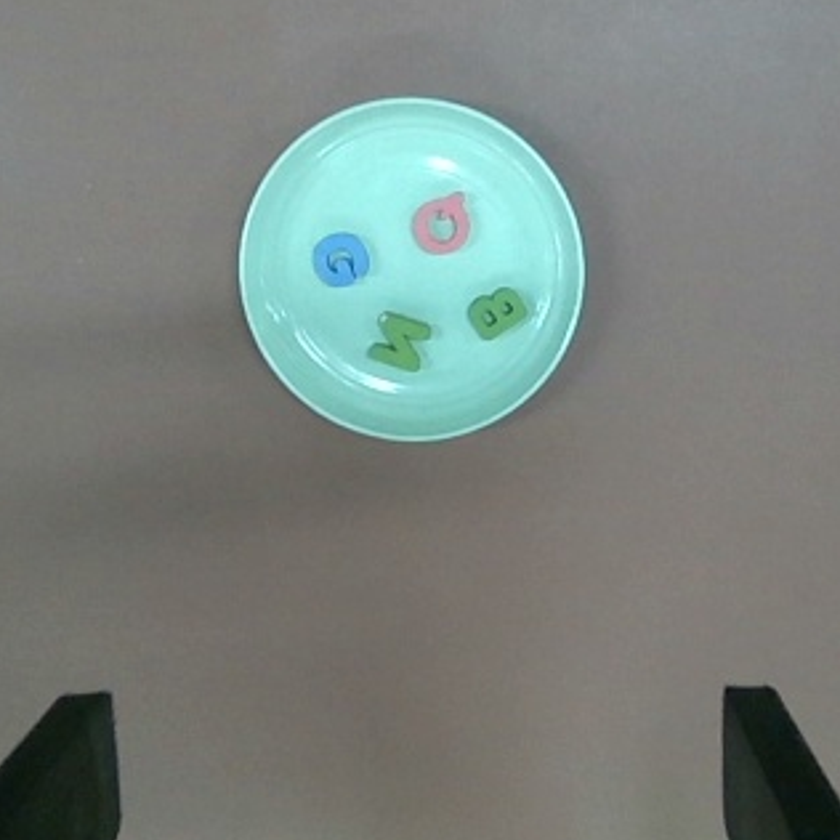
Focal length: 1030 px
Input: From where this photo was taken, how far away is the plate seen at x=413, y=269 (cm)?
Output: 61.1
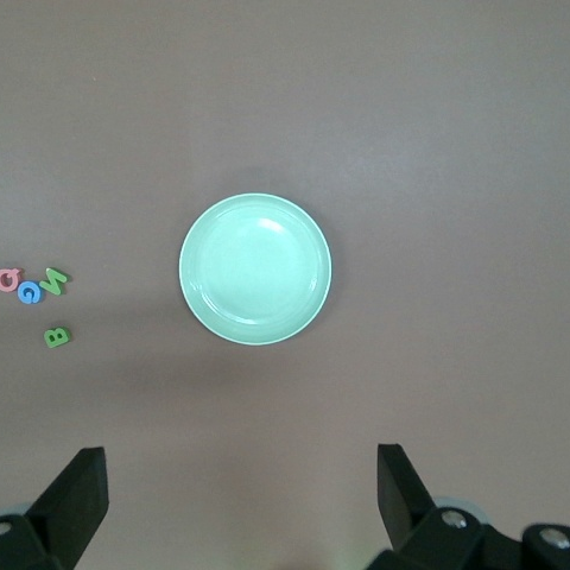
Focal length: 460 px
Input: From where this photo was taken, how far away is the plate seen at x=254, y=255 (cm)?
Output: 61.7
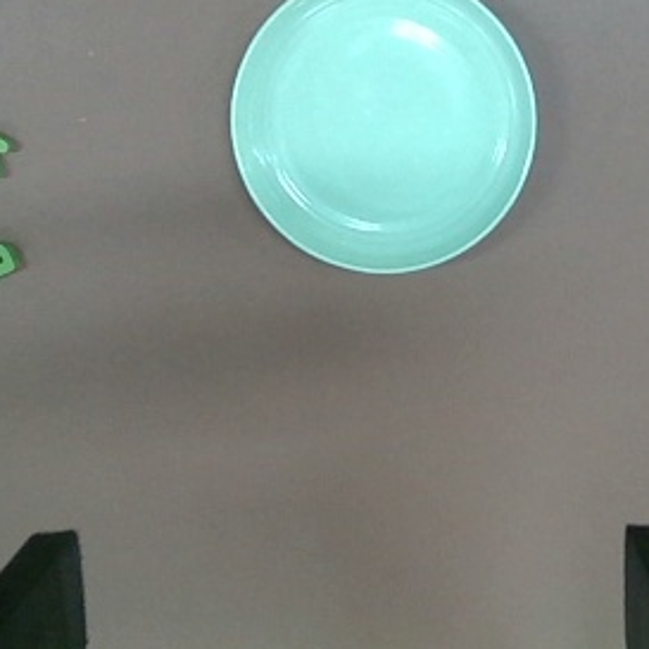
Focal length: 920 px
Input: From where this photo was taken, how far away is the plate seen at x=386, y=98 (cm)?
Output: 61.4
